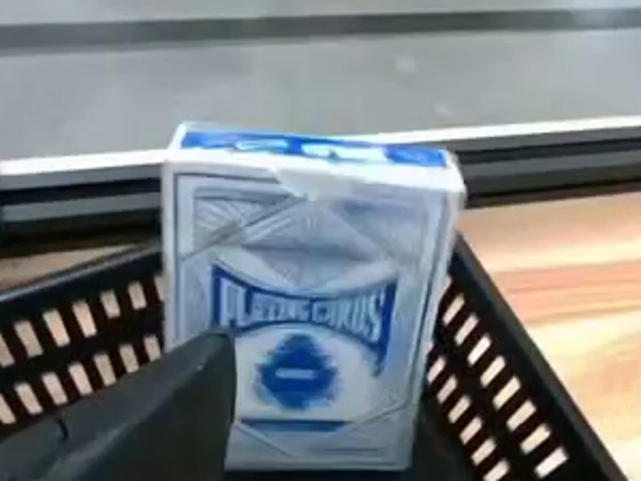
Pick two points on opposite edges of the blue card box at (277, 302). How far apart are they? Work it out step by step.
True size ≈ 6.5 cm
Edges: (168, 294), (434, 315)
Size in the image = √((434 − 168)² + (315 − 294)²) = 267 px
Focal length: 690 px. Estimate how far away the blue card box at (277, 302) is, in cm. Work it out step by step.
Distance from the camera = focal length × true size ÷ size in the image = 690 × 6.5 ÷ 267 = 16.8 cm
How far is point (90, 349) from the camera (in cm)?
18.8
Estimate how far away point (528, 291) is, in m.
0.254
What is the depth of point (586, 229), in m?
0.275
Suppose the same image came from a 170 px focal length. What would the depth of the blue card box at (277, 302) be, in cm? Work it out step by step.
Distance from the camera = focal length × true size ÷ size in the image = 170 × 6.5 ÷ 267 = 4.1 cm
